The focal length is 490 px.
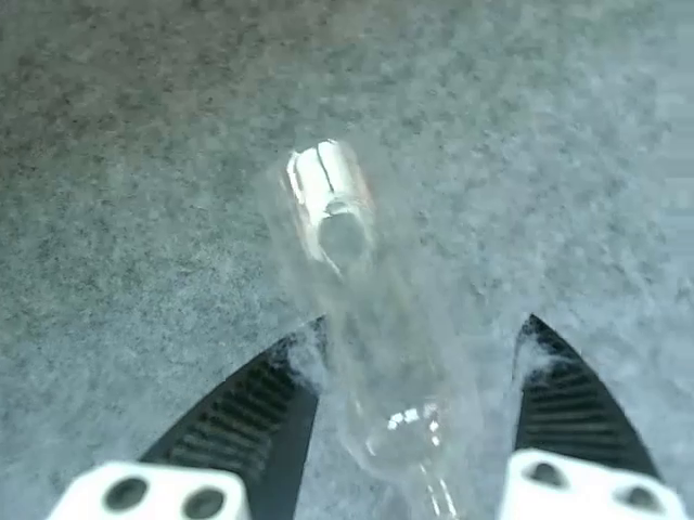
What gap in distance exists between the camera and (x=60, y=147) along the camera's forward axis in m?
0.19

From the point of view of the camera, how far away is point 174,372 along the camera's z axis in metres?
0.17

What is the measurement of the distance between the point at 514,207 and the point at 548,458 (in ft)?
0.34

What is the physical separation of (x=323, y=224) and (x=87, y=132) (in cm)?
9.9

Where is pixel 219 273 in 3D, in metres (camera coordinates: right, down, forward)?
(-0.045, 0.005, 0.175)

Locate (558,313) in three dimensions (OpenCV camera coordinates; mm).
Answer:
(69, 18, 159)

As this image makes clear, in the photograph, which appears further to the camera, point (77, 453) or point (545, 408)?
point (77, 453)

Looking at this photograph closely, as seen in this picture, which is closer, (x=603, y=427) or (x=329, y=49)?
(x=603, y=427)

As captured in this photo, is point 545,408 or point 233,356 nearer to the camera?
point 545,408

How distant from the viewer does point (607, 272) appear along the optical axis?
0.16 meters

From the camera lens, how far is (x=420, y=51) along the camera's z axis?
0.17 metres

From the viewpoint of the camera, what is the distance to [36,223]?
0.18m

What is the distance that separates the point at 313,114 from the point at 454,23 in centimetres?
5.8

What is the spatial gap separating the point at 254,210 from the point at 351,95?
5.4cm

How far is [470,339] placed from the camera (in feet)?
0.53

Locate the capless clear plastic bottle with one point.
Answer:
(358, 291)

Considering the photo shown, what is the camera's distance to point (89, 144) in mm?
186

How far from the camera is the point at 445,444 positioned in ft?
0.52
